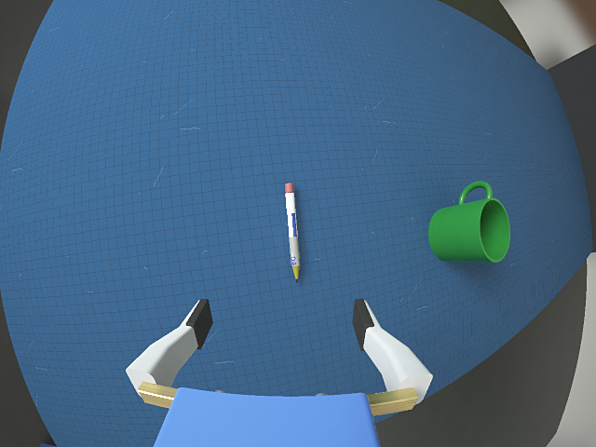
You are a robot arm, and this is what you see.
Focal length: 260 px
Prompt: Find the distance between the pen at (292, 229) and the camera.
Response: 28.9 cm

Prompt: Need depth of the mug at (464, 231) from the camera.
Response: 28.2 cm

Prompt: Give me the range from the camera to the surface at (425, 428).
Response: 115.1 cm

Prompt: Is the surface at (440, 239) less than 51 cm out from the lens? Yes or no?
Response: yes

Prompt: Find the distance between the pen at (292, 229) and the surface at (360, 233).
Response: 9.0 cm

Prompt: The surface at (131, 93): less than 13 cm from camera? Yes or no?
Response: no

